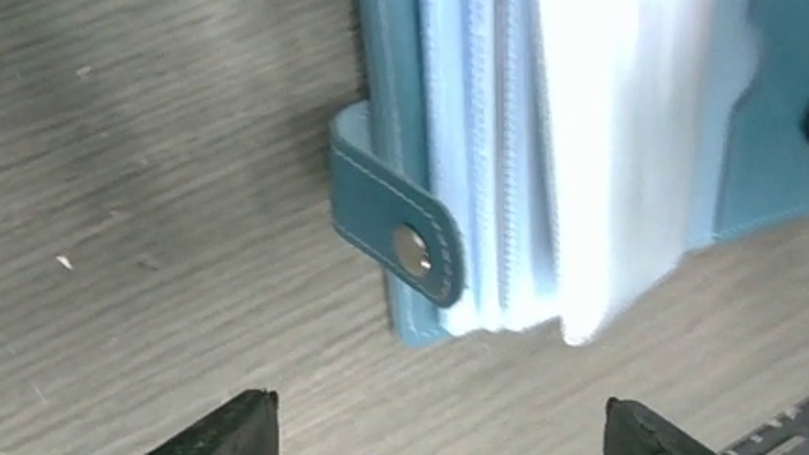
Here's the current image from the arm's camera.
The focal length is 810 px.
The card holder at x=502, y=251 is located 4.7 cm from the end effector's fingertips.
